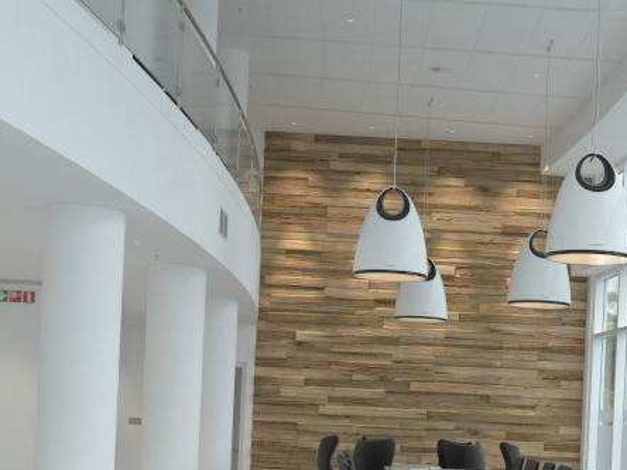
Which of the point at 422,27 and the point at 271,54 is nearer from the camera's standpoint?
the point at 422,27

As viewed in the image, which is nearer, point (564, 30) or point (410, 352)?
point (564, 30)

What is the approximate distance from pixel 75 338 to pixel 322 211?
1329 centimetres

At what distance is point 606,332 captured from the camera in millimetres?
21878

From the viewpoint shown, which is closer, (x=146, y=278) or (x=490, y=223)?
(x=146, y=278)

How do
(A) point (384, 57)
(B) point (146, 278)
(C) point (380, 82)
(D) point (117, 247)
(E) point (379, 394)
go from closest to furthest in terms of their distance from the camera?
(D) point (117, 247) → (B) point (146, 278) → (A) point (384, 57) → (C) point (380, 82) → (E) point (379, 394)

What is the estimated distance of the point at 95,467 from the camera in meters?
10.6

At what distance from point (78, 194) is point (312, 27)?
26.0 feet

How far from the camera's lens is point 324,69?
776 inches

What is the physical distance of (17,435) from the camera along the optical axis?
17304 millimetres

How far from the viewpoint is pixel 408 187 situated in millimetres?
23667

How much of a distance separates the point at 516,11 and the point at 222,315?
234 inches

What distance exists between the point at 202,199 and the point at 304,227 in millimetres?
10612

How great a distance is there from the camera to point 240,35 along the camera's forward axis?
18.3 m

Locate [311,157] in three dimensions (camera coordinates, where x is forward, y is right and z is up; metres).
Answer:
(23.88, -0.02, 1.41)

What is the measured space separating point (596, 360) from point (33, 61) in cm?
1619

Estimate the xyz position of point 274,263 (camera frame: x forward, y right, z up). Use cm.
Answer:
(2366, -71, -54)

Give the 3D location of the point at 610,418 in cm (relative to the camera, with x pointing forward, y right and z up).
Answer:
(2172, 527, -322)

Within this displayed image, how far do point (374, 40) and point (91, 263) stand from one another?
8275 millimetres

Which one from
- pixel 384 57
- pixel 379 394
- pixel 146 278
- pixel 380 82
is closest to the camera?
pixel 146 278

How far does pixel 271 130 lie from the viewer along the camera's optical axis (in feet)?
78.6

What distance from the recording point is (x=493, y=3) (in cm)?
1614

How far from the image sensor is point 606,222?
39.1 feet
